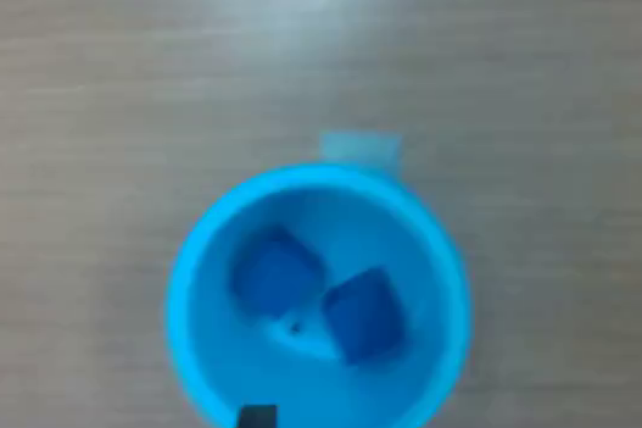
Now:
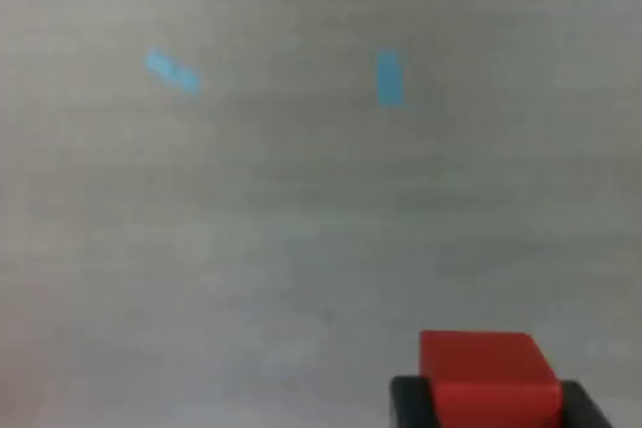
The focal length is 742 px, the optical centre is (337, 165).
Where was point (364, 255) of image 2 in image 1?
out of view
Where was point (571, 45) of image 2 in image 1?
out of view
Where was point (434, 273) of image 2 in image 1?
out of view
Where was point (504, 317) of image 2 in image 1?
out of view
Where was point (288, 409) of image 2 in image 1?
out of view
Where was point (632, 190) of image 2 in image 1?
out of view
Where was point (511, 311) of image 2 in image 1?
out of view
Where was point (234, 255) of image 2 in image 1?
out of view
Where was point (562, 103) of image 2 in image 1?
out of view
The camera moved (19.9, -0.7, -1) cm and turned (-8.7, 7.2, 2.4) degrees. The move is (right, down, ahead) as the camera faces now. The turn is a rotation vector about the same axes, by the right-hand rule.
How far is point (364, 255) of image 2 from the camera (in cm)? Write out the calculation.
In image 1: out of view, so can't triangulate
Depth by eye ≈ 34.4 cm
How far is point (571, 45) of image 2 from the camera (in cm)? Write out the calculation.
In image 1: out of view, so can't triangulate
Depth by eye ≈ 31.5 cm
